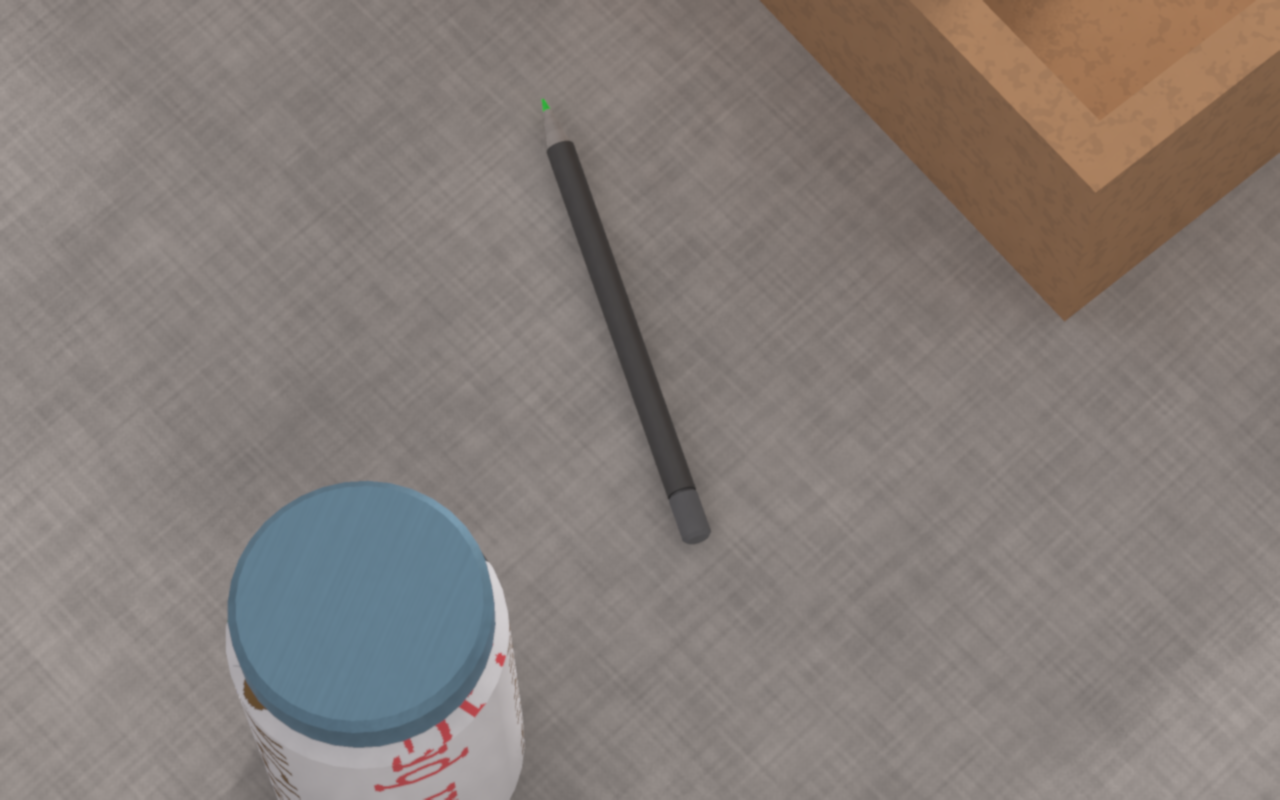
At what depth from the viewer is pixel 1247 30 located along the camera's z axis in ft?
2.80

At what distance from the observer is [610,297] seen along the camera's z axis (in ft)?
2.96

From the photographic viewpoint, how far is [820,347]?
0.91 m

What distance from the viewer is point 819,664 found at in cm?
87.4

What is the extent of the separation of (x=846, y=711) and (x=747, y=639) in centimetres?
3.0

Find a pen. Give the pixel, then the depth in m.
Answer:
(625,333), 0.900 m

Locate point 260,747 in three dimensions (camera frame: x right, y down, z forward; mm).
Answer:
(-85, 78, 809)

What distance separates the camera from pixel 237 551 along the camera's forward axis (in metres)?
0.89

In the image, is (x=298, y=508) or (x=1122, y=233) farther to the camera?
(x=1122, y=233)

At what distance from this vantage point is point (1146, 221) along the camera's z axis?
2.914ft

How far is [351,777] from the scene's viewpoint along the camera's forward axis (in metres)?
0.78

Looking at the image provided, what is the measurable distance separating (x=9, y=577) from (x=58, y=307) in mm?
73

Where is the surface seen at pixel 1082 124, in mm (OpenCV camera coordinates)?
(104, -65, 845)

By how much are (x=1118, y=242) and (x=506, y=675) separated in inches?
7.90

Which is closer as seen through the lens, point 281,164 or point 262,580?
point 262,580

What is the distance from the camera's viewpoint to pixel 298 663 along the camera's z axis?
76.2 cm

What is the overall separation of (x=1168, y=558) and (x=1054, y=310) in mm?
71

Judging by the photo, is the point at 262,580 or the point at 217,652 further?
the point at 217,652
